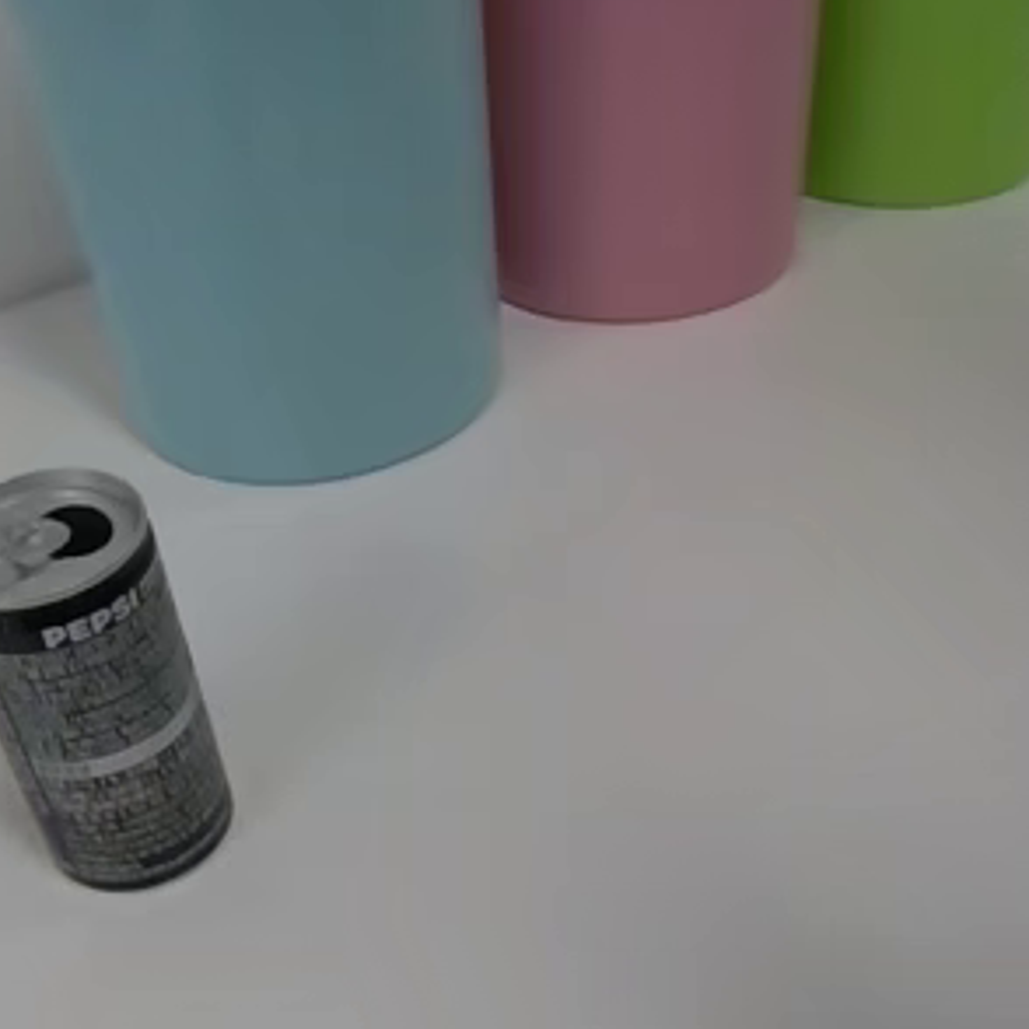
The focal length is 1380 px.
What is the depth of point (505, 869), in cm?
36.4
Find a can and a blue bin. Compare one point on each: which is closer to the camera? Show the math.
Can: at (64, 610), depth ≈ 30.8 cm
Blue bin: at (246, 5), depth ≈ 39.1 cm
Comparison: 30.8 < 39.1
Closer to the camera: can
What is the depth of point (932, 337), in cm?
55.1
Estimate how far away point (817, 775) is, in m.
0.379
